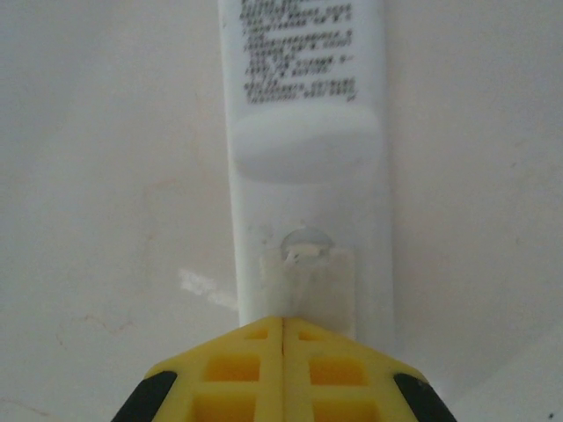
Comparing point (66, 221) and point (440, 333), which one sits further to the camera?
point (66, 221)

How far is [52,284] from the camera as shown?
5.47 inches

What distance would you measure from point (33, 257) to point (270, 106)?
4.57 inches

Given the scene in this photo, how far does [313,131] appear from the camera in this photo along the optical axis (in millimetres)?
97

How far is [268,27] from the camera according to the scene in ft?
0.322

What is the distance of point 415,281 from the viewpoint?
0.113 metres

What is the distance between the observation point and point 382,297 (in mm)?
102

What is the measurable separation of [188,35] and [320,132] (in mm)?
62

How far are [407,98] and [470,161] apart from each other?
27mm

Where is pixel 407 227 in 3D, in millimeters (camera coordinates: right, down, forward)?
(41, 5, 111)

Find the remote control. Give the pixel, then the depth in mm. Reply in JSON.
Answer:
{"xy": [303, 132], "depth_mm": 97}

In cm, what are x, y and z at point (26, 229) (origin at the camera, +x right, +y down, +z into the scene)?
(-10.3, 0.7, 13.9)

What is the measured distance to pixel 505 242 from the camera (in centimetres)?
10.7

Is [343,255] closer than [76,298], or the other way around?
[343,255]

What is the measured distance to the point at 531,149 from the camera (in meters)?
0.103

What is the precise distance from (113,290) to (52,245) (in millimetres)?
32

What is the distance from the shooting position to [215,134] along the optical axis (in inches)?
4.75
